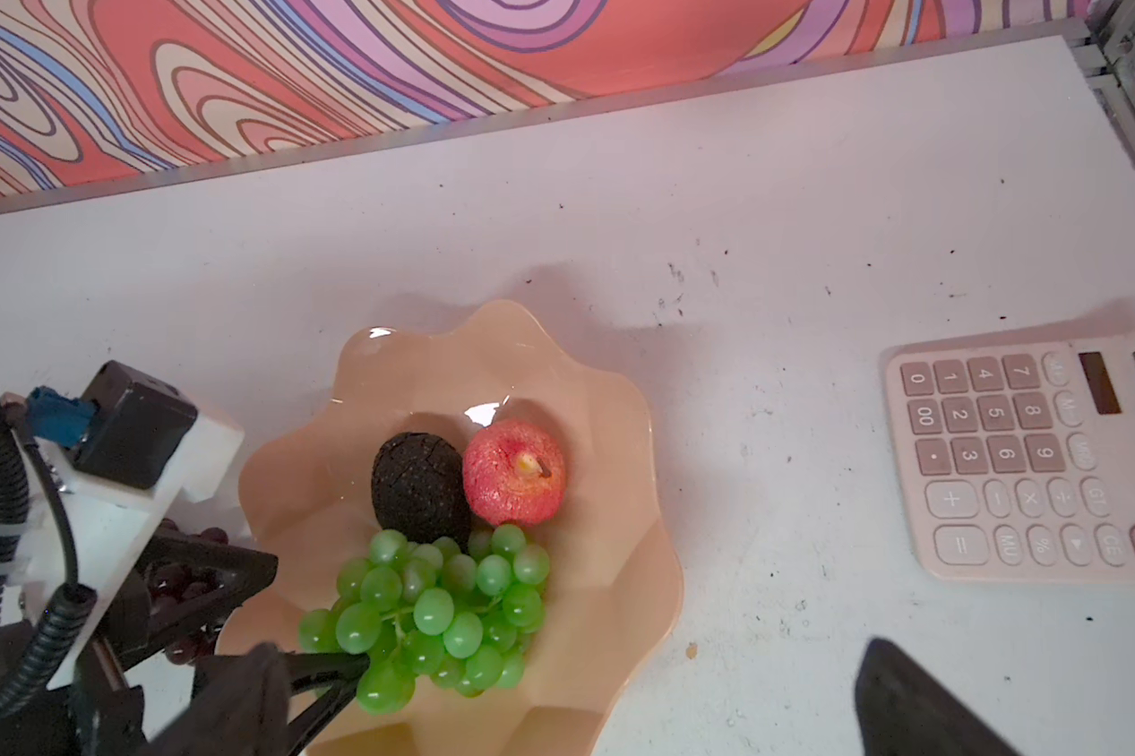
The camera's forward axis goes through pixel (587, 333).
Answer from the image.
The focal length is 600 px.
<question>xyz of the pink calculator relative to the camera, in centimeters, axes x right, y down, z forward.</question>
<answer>(27.5, 6.7, 32.4)</answer>
